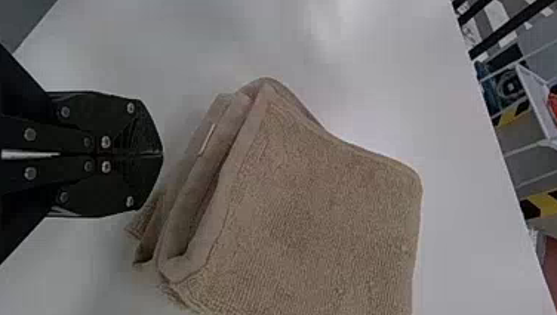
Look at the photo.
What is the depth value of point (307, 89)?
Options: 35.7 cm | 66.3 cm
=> 35.7 cm
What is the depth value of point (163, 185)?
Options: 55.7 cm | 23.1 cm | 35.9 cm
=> 23.1 cm
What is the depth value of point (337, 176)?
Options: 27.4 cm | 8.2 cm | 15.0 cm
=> 27.4 cm
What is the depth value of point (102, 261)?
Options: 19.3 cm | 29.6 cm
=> 19.3 cm
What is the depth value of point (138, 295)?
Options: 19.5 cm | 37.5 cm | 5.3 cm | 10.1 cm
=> 19.5 cm
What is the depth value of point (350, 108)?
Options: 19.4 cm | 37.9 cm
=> 37.9 cm
